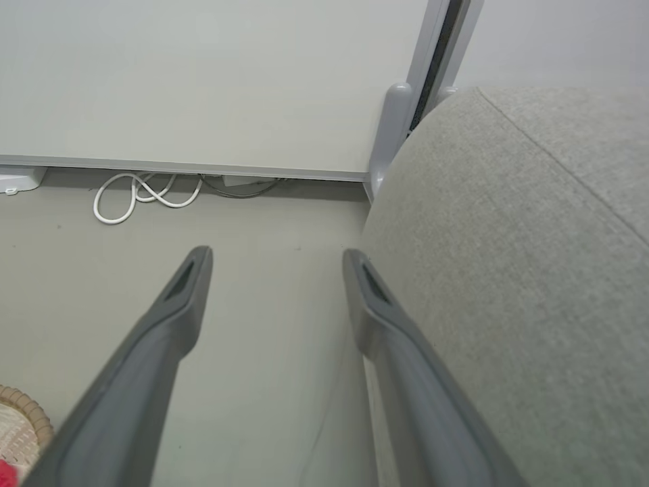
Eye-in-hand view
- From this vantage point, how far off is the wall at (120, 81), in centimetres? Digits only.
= 47.0
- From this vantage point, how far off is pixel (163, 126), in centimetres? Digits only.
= 52.7
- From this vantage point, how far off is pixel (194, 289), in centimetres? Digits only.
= 8.2
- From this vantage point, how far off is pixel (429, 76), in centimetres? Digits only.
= 52.9
